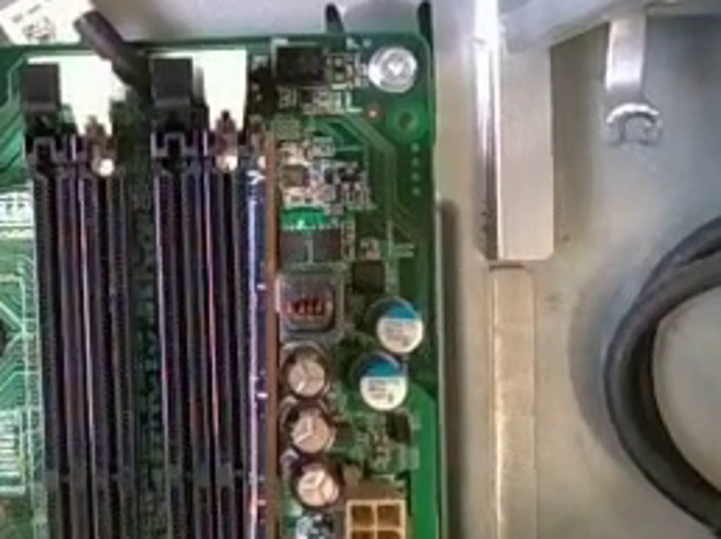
In this image, the depth of the spot at pixel (79, 263) is roughly 0.178 m.
Of the spot at pixel (129, 157) and the spot at pixel (663, 132), the camera is closer to the spot at pixel (129, 157).
Relative to the camera, the spot at pixel (398, 518) sits at a depth of 0.185 m.
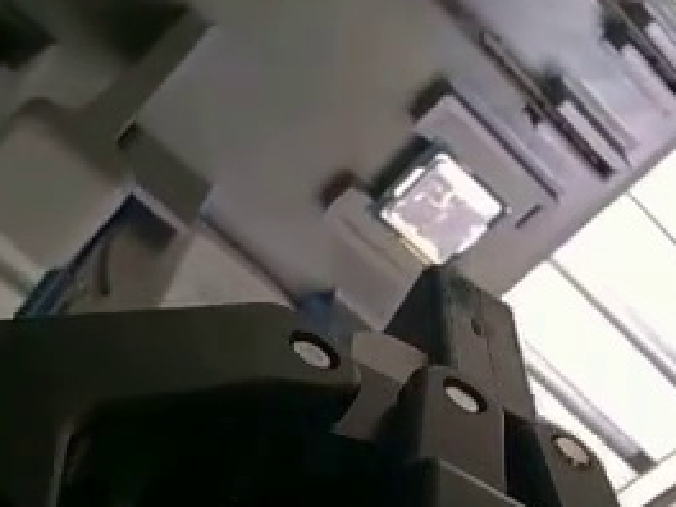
In this image, the depth of the spot at pixel (208, 295) is roughly 0.343 m.
Of the spot at pixel (160, 265) and the spot at pixel (96, 451), the camera is closer to the spot at pixel (96, 451).
Relative to the camera, the spot at pixel (16, 60) sits at a depth of 0.336 m.
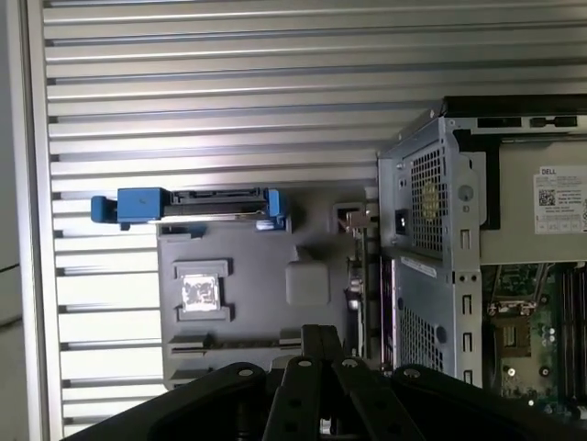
In this image, the depth of the spot at pixel (114, 269) is roughly 0.378 m.
Of the spot at pixel (519, 170) and the spot at pixel (285, 231), the camera is closer to the spot at pixel (519, 170).
Relative to the camera, the spot at pixel (20, 75) sits at a depth of 0.371 m.
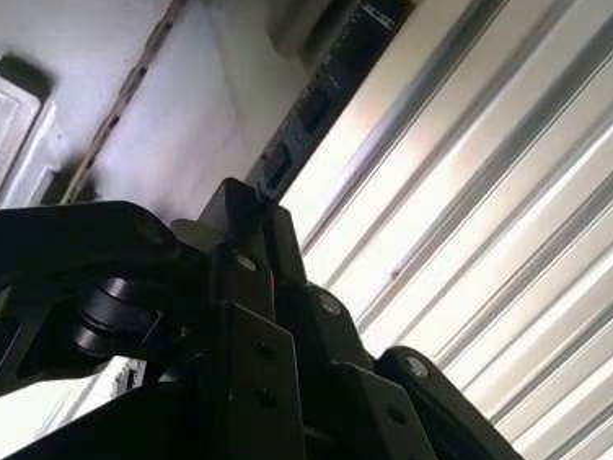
In this image, the depth of the spot at pixel (308, 175) is roughly 0.224 m.
Of the spot at pixel (475, 392) and the spot at pixel (403, 108), the camera is closer to the spot at pixel (403, 108).
Relative to the camera, the spot at pixel (356, 136) sits at a depth of 0.219 m.
